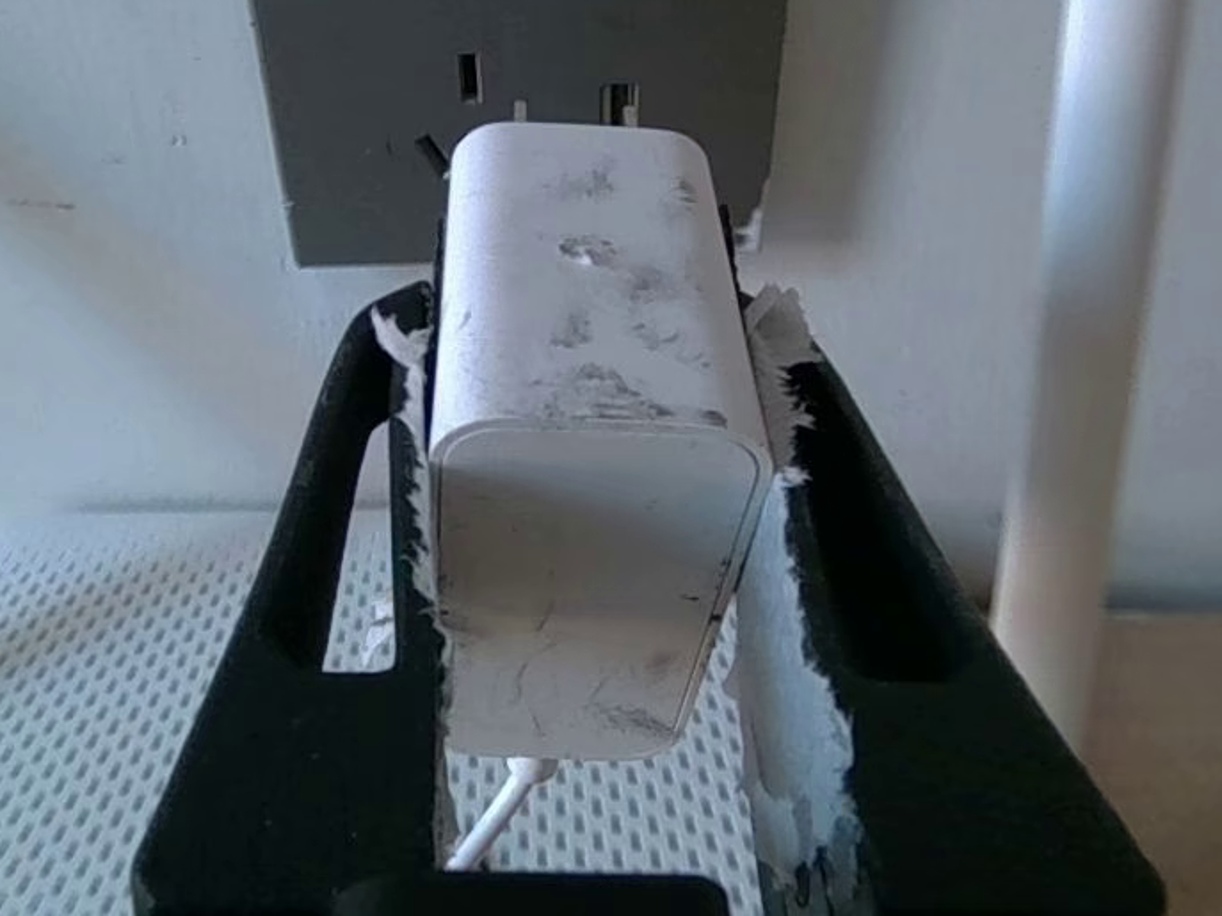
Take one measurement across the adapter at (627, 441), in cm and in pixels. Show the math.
True span ≈ 2.8 cm
Edge pixels: (433, 441), (765, 441)
Span in pixels = 765 − 433 = 332 px
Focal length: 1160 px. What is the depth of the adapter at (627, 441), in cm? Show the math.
Distance = focal length × true span / span in pixels = 1160 × 2.8 / 332 = 9.8 cm
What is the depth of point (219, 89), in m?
0.219
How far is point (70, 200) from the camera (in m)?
0.234
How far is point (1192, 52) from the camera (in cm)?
21.0
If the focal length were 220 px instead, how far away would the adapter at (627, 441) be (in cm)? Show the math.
Distance = focal length × true span / span in pixels = 220 × 2.8 / 332 = 1.9 cm
